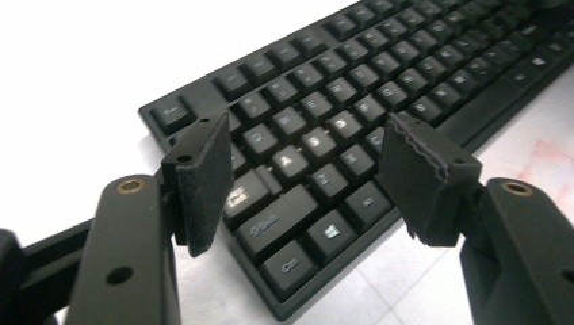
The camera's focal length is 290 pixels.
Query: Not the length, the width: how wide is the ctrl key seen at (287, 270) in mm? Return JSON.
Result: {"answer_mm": 20}
